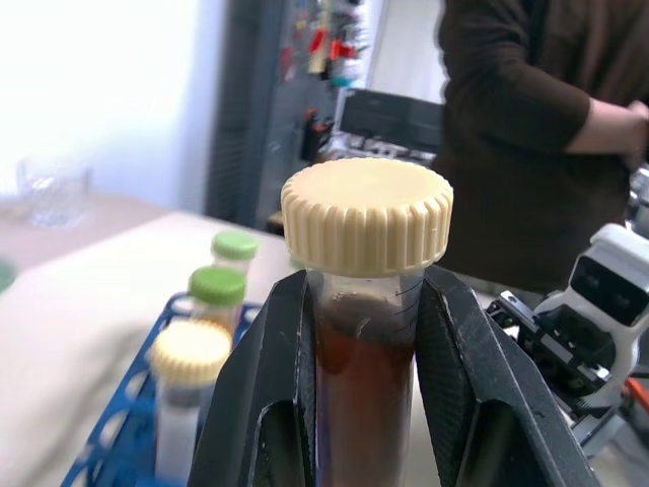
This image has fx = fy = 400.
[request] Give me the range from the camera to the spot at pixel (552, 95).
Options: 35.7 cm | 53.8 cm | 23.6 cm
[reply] 53.8 cm
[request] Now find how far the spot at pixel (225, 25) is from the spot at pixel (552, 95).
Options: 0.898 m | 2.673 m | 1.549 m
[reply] 0.898 m
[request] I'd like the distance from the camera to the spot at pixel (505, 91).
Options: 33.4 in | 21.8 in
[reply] 21.8 in
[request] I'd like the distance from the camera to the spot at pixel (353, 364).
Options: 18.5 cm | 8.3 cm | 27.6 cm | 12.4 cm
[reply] 8.3 cm
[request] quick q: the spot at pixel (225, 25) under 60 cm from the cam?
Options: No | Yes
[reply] No
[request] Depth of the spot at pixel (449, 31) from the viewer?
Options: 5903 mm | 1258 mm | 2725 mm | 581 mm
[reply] 581 mm
